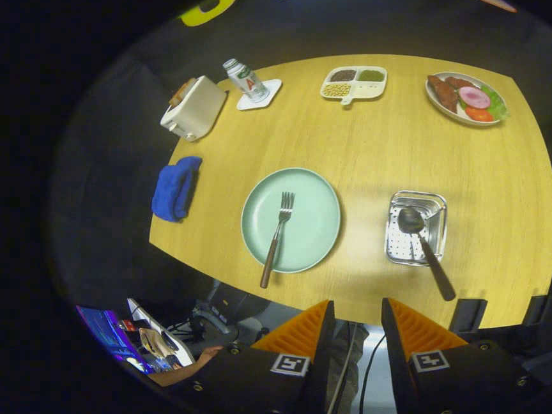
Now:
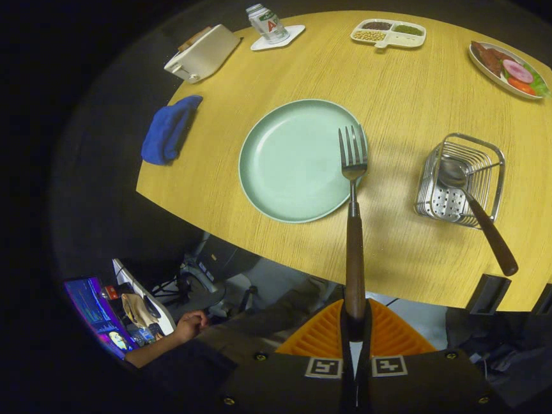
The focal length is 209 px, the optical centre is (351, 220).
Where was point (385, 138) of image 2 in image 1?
[356, 195]
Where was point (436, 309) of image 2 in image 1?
hidden
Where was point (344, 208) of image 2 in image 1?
[329, 259]
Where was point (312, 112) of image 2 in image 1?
[294, 179]
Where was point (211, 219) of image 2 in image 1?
[221, 269]
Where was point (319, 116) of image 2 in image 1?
[300, 183]
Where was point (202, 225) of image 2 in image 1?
[213, 274]
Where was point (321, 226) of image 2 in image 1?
[312, 274]
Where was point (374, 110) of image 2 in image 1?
[344, 171]
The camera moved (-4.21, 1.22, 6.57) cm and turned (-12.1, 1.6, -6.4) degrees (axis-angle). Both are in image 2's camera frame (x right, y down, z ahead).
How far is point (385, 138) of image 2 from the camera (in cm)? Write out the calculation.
In image 1: (356, 195)
Lens distortion: too large to triangulate
Depth by eye ≈ 28.4 cm
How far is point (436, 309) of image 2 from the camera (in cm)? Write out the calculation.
In image 1: hidden, so can't triangulate
Depth by eye ≈ 103.6 cm
